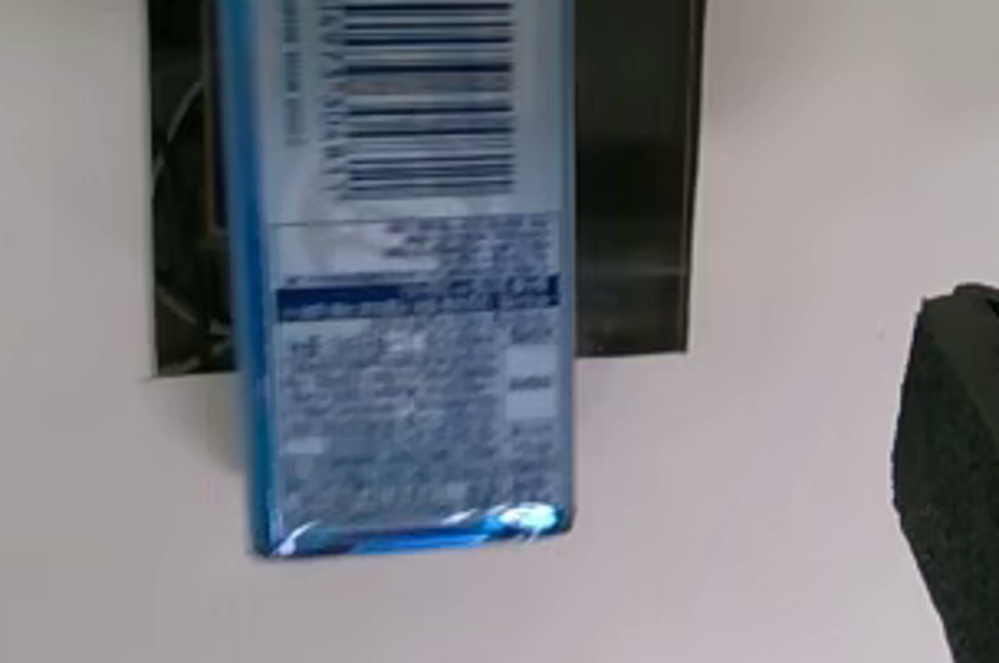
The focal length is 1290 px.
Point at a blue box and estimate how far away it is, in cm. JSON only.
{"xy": [412, 257], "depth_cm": 14.3}
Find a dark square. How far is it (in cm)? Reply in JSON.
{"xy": [642, 142], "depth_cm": 16.8}
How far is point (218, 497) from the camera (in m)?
0.167
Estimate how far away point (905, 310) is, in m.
0.180
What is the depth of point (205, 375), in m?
0.163
